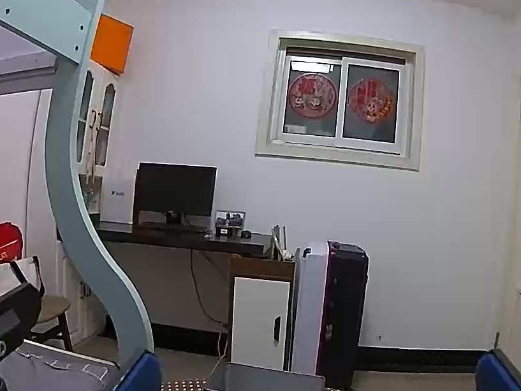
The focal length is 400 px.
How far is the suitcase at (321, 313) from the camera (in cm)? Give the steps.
True size ≈ 32.6 cm
Opposite edges: (295, 312), (361, 317)
Size in the image = √((361 - 295)² + (317 - 312)²) = 66 px
Depth = focal length · true size / size in the image = 400 · 32.6 / 66 = 197.6 cm
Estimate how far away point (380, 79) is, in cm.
241.3
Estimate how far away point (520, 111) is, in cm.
232.1
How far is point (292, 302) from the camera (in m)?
1.849
